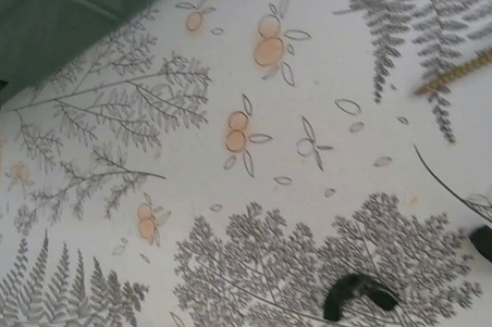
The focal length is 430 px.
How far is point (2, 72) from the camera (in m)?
0.22
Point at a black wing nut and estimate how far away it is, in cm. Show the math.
Location: (359, 294)
Edges: (323, 301), (388, 288)
Size in the image = √((388 − 323)² + (301 − 288)²) = 66 px
Physical size ≈ 2.3 cm
Depth = focal length × physical size / size in the image = 430 × 2.3 / 66 = 15.0 cm
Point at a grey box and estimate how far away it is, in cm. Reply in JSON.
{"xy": [31, 14], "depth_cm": 18.1}
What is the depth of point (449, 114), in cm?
13.4
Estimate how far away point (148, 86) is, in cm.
19.9
